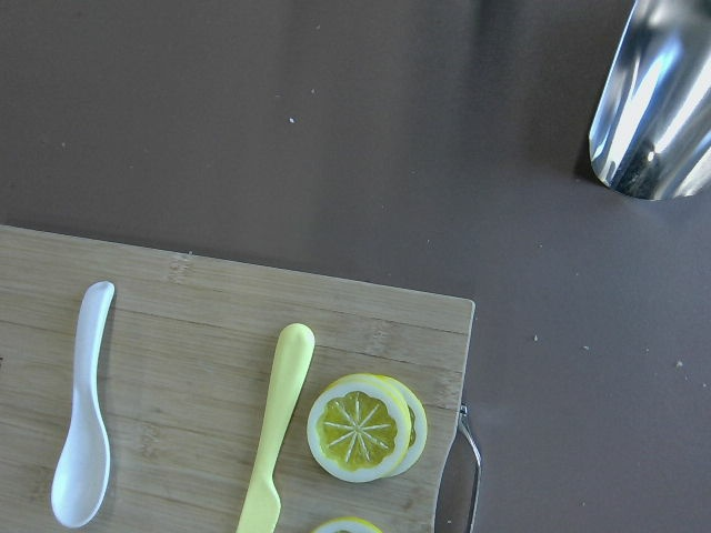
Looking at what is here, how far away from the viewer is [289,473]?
1.008ft

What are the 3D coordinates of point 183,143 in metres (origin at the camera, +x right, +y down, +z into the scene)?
(-0.117, -0.082, 0.347)

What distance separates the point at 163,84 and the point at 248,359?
19.6 centimetres

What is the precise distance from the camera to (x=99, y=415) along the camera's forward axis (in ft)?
1.04

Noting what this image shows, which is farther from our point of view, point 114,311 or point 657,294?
point 114,311

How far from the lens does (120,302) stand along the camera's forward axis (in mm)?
330

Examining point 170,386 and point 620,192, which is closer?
point 620,192

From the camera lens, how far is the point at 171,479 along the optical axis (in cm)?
31.9

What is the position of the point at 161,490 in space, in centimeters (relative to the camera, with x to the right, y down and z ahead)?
(-12.1, 14.0, 31.9)

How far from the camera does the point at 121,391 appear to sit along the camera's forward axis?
327mm

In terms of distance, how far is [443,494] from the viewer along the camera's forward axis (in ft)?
1.02

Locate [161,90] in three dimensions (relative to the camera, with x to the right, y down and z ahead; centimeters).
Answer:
(-13.3, -11.9, 35.1)

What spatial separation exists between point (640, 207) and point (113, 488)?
36.5 cm

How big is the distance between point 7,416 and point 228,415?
0.504ft

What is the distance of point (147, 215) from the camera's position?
1.143 feet

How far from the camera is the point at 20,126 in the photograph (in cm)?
36.7

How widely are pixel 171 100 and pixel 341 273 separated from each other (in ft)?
0.55

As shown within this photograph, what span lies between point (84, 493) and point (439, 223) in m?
0.27

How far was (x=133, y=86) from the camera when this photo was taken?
354mm

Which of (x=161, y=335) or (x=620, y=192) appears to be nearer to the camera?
(x=620, y=192)

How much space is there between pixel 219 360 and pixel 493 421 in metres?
0.17
